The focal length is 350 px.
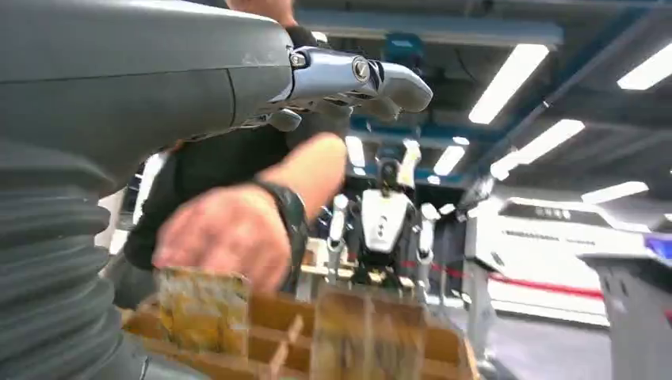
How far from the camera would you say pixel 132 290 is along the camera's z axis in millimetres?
699
